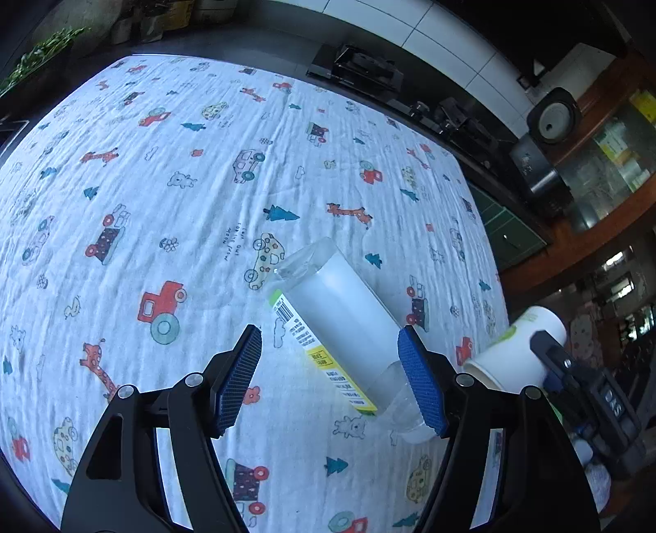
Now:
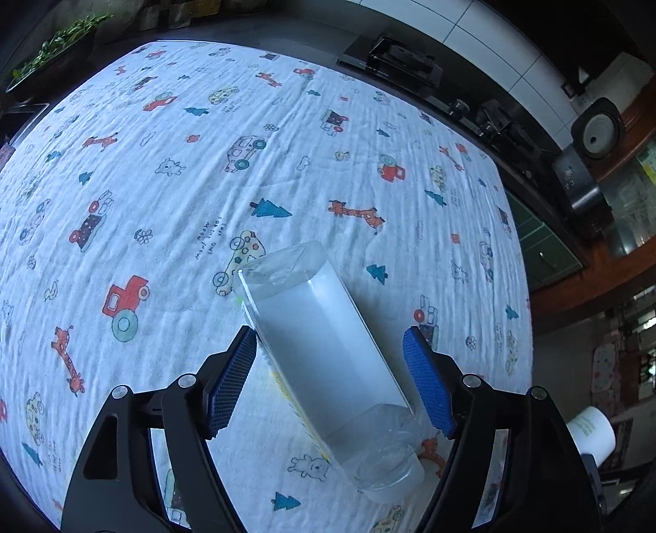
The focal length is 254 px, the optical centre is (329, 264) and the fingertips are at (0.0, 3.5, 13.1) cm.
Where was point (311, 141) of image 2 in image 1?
[302, 152]
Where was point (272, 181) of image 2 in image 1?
[277, 190]
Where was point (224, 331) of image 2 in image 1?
[261, 320]
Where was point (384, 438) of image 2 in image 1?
[403, 390]
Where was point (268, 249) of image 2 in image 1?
[286, 248]
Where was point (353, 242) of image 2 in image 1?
[351, 236]
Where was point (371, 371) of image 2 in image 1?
[383, 337]
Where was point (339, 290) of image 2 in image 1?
[351, 274]
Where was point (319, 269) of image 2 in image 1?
[326, 261]
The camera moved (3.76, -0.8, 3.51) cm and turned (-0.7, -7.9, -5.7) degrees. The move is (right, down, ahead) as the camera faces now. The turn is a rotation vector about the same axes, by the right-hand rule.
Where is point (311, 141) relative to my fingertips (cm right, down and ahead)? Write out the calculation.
Same point in image 1: (302, 152)
Lens distortion: small
With the camera's turn undone = (302, 152) rotated by (0.7, 7.9, 5.7) degrees = (348, 148)
Disparity in x = 348 - 311 = 37 px
Pixels from centre = 348 - 329 = 19 px
Depth = (focal length * move right - pixels from centre * move ahead) / disparity = (254 * 3.76 - 19 * 3.51) / 37 = (955.04 - 66.69) / 37 = 888.35 / 37 = 24.0 cm
Right of the camera ~ -1.9 cm
Down from the camera ~ -12.7 cm
From the fingertips = (right, down, depth) - fingertips = (-1.9, -12.7, 24.0) - (0.0, 3.5, 13.1) = (-1.9, -16.2, 10.9) cm
Is that point where the fingertips would close? no
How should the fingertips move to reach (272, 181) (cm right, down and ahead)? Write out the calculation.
Same point in image 1: (277, 190)
Lens distortion: small
With the camera's turn undone = (277, 190) rotated by (0.7, 7.9, 5.7) degrees = (320, 185)
Disparity in x = 320 - 272 = 48 px
Pixels from centre = 320 - 329 = -9 px
Depth = (focal length * move right - pixels from centre * move ahead) / disparity = (254 * 3.76 - (-9) * 3.51) / 48 = (955.04 - (-31.59)) / 48 = 986.63 / 48 = 20.6 cm
Right of the camera ~ -4.9 cm
Down from the camera ~ -7.1 cm
From the fingertips = (right, down, depth) - fingertips = (-4.9, -7.1, 20.6) - (0.0, 3.5, 13.1) = (-4.9, -10.6, 7.5) cm
Is that point where the fingertips would close? no
